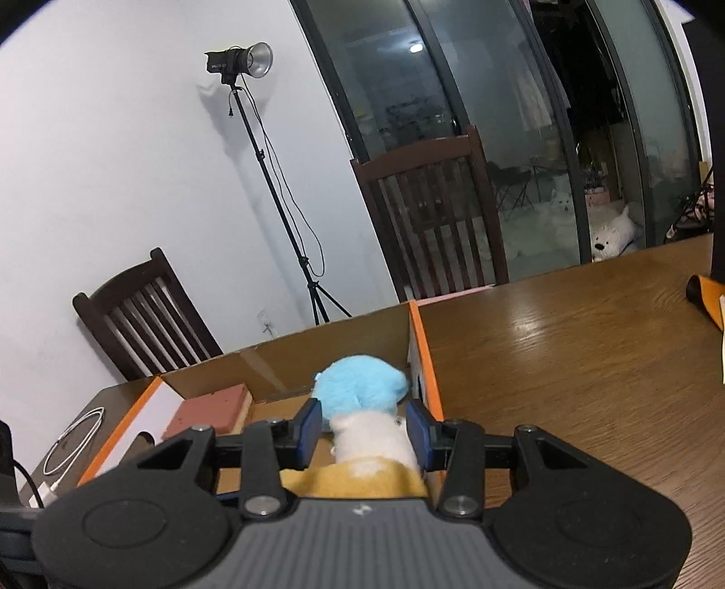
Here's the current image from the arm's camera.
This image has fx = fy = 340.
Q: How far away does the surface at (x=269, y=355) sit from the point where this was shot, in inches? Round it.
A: approx. 14in
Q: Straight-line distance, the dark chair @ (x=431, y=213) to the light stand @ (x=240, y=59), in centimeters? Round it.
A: approx. 112cm
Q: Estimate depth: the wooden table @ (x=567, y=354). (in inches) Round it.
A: approx. 10in
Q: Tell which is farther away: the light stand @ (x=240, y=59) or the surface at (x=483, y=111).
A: the surface at (x=483, y=111)
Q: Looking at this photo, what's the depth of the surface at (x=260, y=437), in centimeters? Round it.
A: approx. 9cm
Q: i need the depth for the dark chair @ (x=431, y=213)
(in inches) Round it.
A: approx. 38in
